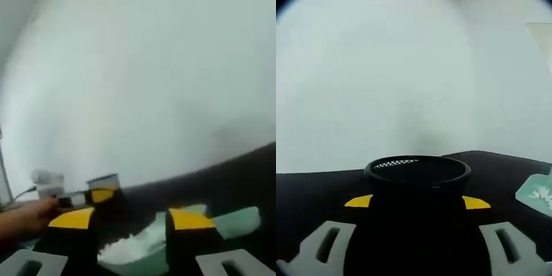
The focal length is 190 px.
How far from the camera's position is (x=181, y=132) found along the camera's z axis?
64.7cm

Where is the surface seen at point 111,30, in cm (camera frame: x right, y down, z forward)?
(-11.9, -49.7, 75.0)

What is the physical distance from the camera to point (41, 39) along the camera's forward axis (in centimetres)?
111.0

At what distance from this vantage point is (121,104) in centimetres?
78.1

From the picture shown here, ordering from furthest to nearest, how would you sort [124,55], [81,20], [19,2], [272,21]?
[19,2], [81,20], [124,55], [272,21]

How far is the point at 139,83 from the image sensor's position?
28.06 inches

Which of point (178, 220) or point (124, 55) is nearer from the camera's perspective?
point (178, 220)

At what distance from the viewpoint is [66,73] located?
975 millimetres

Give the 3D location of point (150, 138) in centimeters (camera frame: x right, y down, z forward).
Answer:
(5.1, 0.4, 72.3)

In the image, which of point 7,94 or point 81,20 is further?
point 7,94

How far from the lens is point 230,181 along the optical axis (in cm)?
34.4

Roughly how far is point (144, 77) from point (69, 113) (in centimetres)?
52.1

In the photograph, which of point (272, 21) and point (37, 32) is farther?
point (37, 32)

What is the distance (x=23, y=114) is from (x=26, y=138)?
215mm

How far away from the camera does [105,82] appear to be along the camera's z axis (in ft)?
2.672

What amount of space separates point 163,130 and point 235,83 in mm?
309

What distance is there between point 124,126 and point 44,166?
87.2 cm

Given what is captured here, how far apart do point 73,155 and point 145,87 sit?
1.991ft

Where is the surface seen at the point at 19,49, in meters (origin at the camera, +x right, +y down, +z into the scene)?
(-1.139, -0.839, 1.374)

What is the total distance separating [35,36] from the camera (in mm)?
1165

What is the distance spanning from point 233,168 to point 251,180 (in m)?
0.150

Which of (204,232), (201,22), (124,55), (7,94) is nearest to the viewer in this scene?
(204,232)

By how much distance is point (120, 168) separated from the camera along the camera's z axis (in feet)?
2.747
